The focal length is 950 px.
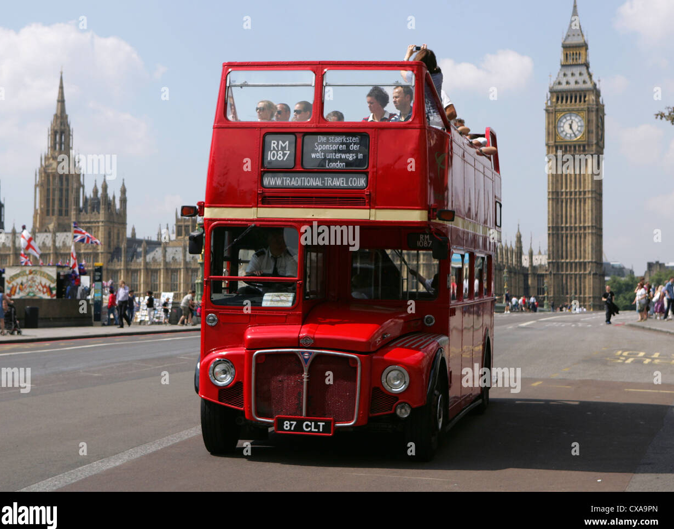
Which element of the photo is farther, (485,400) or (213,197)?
(485,400)

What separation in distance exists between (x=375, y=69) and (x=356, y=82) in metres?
0.22

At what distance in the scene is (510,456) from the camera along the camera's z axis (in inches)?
338

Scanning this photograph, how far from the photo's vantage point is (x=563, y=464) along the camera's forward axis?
8.17 metres

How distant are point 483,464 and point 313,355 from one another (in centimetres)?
177

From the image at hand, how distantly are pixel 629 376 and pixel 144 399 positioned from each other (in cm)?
864

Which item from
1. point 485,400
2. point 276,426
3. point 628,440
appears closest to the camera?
point 276,426

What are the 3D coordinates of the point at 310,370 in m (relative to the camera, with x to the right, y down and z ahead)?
(-0.22, 0.87, 7.78)

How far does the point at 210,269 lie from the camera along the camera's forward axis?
330 inches

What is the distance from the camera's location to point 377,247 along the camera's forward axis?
897 cm

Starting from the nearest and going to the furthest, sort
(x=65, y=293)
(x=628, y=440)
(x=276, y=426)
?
(x=276, y=426), (x=628, y=440), (x=65, y=293)

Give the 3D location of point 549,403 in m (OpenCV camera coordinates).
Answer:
(2.85, 1.87, 12.73)

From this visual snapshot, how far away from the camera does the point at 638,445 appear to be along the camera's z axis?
9.29 m

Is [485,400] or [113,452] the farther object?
[485,400]

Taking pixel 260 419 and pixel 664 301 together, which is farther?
pixel 664 301

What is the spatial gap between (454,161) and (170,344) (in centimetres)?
1725

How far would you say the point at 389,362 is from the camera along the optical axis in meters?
7.74

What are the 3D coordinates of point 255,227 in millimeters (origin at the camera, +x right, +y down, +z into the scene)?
(-722, -331, 8369)

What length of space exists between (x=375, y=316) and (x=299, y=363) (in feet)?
2.89

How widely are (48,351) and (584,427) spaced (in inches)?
588

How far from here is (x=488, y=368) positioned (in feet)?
41.7

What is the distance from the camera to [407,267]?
355 inches

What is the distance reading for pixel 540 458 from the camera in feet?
27.8
